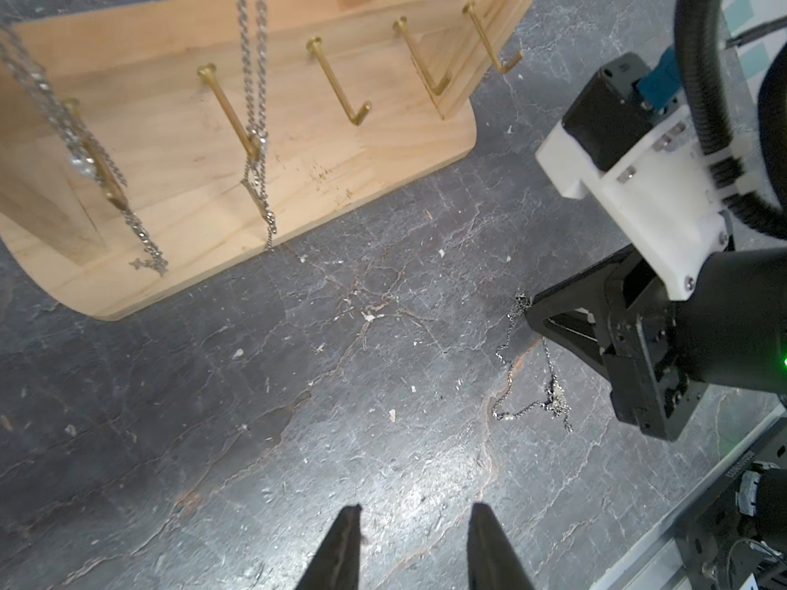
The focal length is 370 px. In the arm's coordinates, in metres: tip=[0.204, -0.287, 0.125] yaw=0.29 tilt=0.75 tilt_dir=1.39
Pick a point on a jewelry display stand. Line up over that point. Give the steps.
Jewelry display stand: pixel (394, 33)
Spot straight below the gripper: (329, 463)
Offset right in the picture ≈ 0.006 m
Offset up in the picture ≈ 0.175 m
Picture right, in the arm's axes = (cos(yaw), sin(yaw)) = (cos(0.29), sin(0.29)) = (0.958, 0.286)
Picture up, in the arm's axes = (-sin(yaw), cos(yaw)) = (-0.286, 0.958)
Move = offset right × picture right + offset up × picture up = 0.006 × (0.958, 0.286) + 0.175 × (-0.286, 0.958) = (-0.044, 0.169) m
Goal = tip + move = (0.204, -0.287) + (-0.044, 0.169) = (0.160, -0.118) m
Length of the move = √((-0.044)² + 0.169²) = 0.175 m
Lined up already (within 0.02 m)? 0.175 ≥ 0.02, so no
